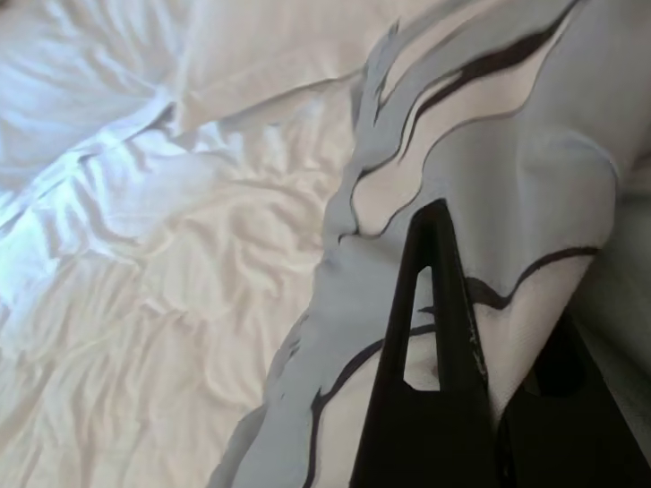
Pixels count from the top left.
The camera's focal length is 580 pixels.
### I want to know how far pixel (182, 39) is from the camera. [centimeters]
about 90.2 centimeters

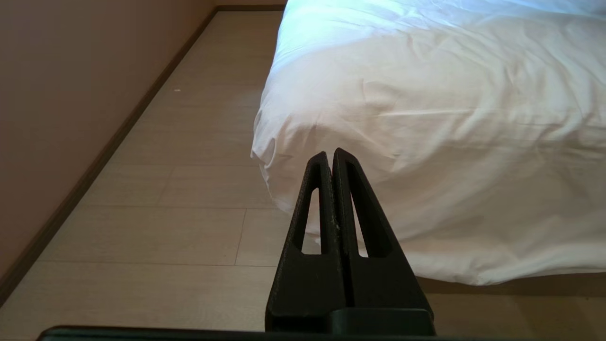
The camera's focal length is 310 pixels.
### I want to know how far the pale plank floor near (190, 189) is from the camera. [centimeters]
about 102.7 centimeters

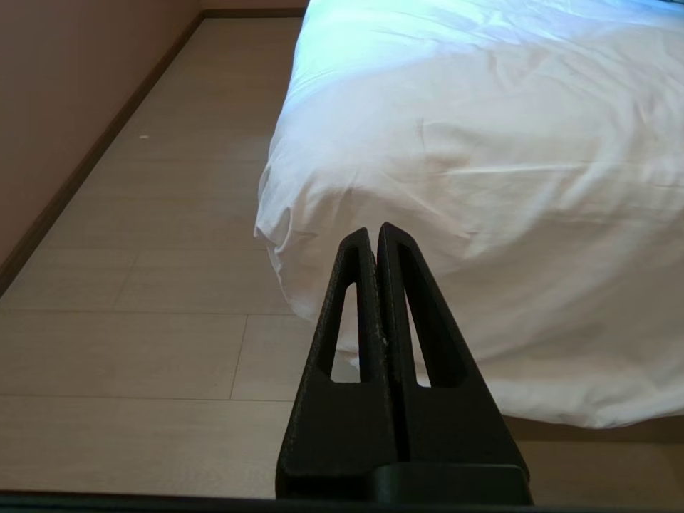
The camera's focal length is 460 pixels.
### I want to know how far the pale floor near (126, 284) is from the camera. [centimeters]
about 102.4 centimeters

